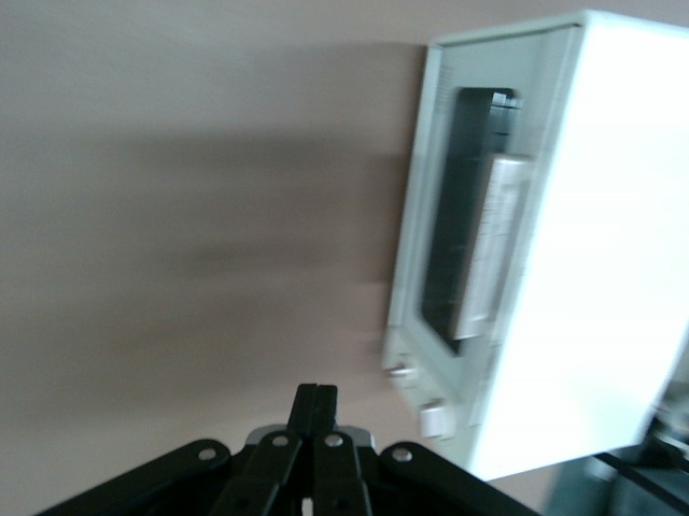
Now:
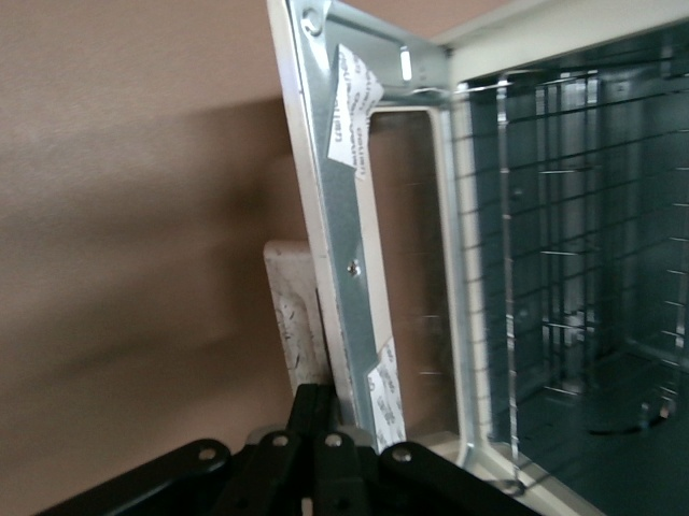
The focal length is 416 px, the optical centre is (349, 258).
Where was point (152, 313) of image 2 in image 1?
[223, 158]
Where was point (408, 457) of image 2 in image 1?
on the gripper
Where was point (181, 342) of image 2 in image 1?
[234, 182]
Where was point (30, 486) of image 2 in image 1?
[133, 234]
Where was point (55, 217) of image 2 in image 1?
[187, 83]
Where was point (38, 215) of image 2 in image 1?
[179, 79]
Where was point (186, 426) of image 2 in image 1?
[222, 235]
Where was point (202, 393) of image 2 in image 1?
[237, 219]
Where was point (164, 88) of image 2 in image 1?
[266, 23]
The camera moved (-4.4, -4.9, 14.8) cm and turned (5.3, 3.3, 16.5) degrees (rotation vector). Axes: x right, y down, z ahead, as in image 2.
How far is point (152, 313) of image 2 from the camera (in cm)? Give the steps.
Same point in image 1: (223, 158)
Lens distortion: small
With the camera's turn undone = (223, 158) rotated by (-5.3, -3.3, -16.5) degrees = (180, 239)
Shift in y = 239 - 313 = -74 px
Pixels from centre = 239 - 258 = -19 px
Depth = (focal length × move down - pixels from centre × move ahead) / shift = (416 × (-4.9) - (-19) × 14.8) / (-74) = (-2038.4 - (-281.2)) / (-74) = -1757.2 / (-74) = 23.7 cm
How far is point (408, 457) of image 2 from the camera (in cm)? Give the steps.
Same point in image 1: it moves with the camera, so can't triangulate
Depth ≈ 9.9 cm
